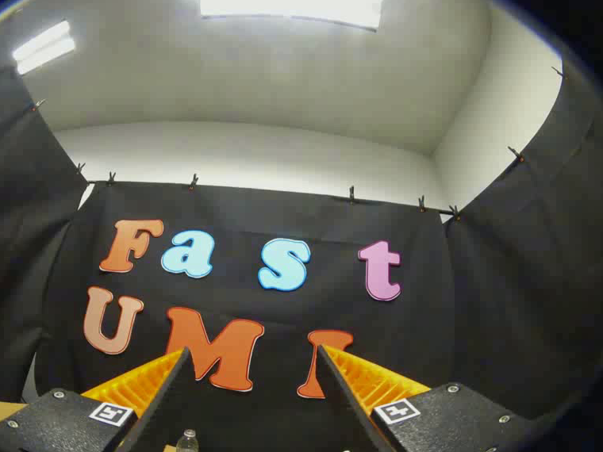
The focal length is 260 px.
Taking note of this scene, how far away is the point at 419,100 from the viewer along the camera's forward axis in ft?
7.007

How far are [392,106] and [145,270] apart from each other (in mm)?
2705

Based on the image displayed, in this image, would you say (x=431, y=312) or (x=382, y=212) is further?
(x=382, y=212)

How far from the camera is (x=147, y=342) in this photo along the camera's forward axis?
0.721m

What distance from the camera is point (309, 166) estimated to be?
2.472 meters

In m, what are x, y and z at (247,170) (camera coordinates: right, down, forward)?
(-0.490, -0.595, 2.328)

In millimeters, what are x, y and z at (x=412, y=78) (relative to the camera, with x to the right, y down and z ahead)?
(1160, -1593, 1896)

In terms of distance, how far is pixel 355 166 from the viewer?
257.1cm

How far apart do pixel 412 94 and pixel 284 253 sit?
2315 mm

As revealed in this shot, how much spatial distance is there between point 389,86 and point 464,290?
2.169 metres

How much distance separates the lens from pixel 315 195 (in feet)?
4.093

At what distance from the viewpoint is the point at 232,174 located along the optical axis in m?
2.278

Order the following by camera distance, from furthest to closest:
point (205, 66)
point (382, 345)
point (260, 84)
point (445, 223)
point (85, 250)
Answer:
point (260, 84) → point (205, 66) → point (445, 223) → point (85, 250) → point (382, 345)

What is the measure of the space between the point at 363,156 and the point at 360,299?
2.170 m

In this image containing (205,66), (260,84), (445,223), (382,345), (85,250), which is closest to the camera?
(382,345)

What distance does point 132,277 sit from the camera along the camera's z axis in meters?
0.858

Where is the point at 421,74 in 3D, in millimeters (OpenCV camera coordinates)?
(1238, -1626, 1810)

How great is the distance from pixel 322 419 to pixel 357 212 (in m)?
1.002

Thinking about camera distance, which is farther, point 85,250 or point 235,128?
point 235,128

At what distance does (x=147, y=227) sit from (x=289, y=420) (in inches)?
43.13

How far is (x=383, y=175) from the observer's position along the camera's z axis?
255.6 cm

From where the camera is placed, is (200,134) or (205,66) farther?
(200,134)

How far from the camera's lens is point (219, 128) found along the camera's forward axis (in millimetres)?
2682
